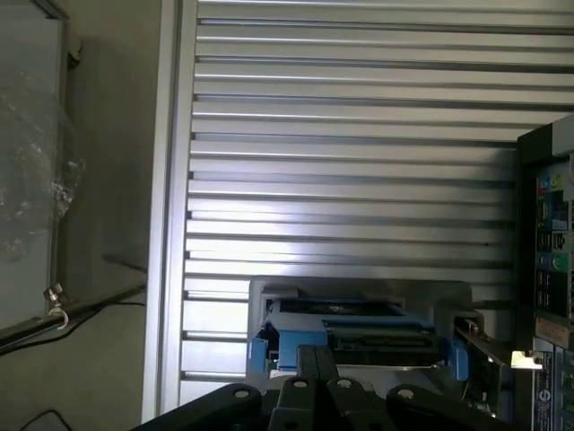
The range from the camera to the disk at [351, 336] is 0.194 m.
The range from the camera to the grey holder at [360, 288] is 0.344 m.
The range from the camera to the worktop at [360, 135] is 0.352 m.
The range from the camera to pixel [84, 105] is 1.228 m.
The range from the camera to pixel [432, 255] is 0.345 m.
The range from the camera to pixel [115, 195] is 1.201 m.
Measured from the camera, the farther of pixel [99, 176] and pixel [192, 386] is pixel [99, 176].
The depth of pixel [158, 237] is 0.353 m.
